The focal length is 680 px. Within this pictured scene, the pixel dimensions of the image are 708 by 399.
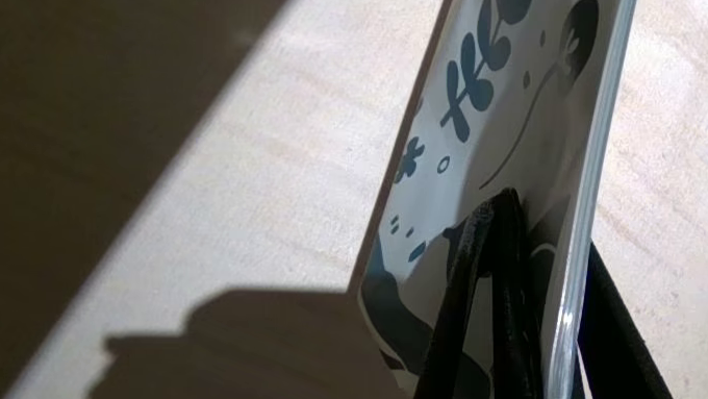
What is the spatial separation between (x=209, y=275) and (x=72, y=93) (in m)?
0.063

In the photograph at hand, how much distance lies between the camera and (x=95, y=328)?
0.624 ft

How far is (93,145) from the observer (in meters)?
0.200

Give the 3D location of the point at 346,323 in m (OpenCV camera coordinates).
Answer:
(-0.002, 0.036, 0.196)

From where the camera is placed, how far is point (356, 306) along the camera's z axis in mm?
197

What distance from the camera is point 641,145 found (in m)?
0.212

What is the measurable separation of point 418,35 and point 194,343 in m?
0.112

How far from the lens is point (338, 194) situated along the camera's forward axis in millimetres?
202

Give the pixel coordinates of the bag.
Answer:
(515,61)

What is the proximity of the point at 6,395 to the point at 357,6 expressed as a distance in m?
0.144

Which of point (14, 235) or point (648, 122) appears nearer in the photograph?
point (14, 235)

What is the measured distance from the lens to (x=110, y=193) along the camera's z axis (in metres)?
0.198

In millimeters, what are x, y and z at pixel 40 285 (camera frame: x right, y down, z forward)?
(-81, 23, 191)

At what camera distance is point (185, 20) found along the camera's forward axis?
8.22 inches

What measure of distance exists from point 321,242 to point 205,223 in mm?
32

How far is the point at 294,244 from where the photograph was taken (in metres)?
0.199
